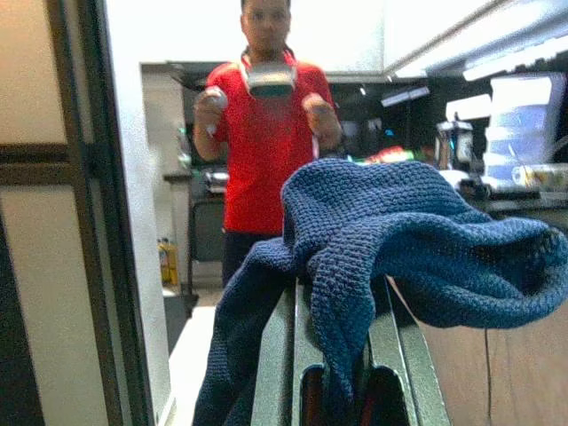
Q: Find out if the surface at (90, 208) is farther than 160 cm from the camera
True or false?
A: False.
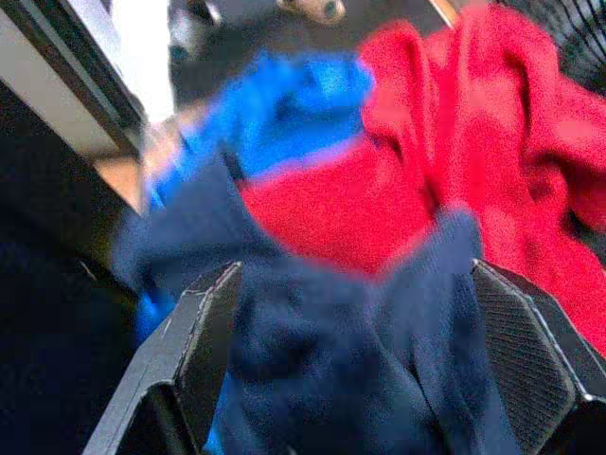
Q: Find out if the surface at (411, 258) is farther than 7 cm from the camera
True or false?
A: True.
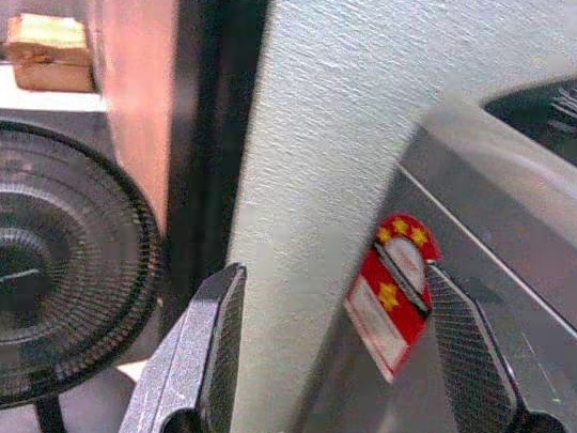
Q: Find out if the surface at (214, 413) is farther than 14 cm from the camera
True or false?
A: False.
